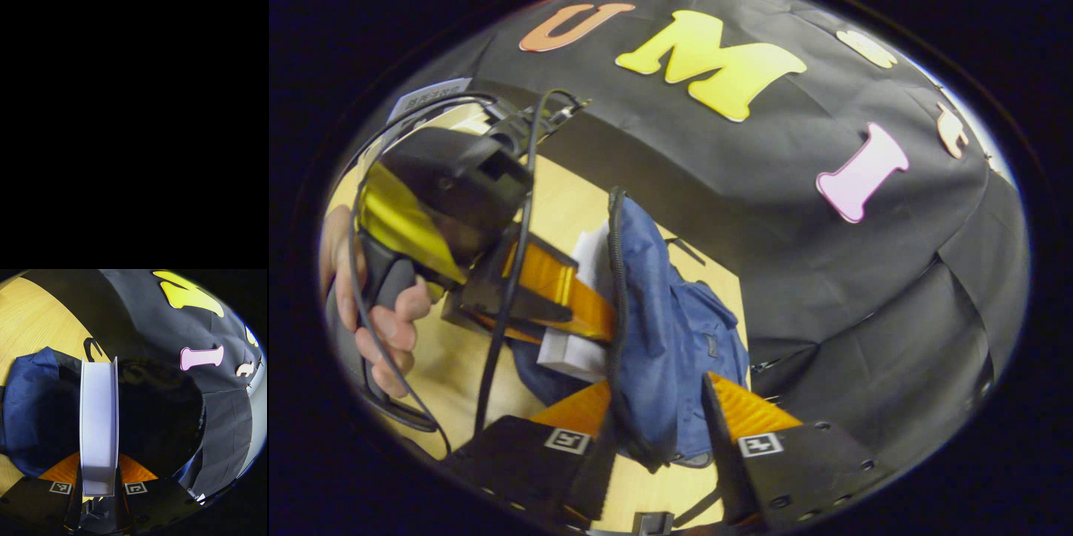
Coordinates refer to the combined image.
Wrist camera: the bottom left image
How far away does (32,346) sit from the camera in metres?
0.13

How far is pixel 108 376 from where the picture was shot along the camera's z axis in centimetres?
12.4

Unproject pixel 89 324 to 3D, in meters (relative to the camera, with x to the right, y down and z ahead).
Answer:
(-0.130, -0.321, 0.312)

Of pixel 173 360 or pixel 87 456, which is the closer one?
pixel 87 456

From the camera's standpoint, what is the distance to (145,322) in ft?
1.07

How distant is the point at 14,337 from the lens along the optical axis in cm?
8.6

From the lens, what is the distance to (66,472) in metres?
0.08

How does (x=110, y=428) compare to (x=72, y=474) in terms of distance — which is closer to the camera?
(x=72, y=474)

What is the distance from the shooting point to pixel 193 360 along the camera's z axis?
49.8 centimetres

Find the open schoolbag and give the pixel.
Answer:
[32, 410]

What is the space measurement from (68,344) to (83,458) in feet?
1.01

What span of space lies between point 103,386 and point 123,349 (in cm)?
40.8

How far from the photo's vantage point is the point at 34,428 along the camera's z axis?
123mm

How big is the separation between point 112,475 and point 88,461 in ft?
0.11

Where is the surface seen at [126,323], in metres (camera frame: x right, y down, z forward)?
(0.001, -0.311, 0.321)

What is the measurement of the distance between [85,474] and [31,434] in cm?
10.5

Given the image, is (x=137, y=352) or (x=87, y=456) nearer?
(x=87, y=456)

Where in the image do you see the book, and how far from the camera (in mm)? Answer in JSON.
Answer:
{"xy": [99, 425], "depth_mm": 111}

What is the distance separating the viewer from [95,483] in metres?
0.10
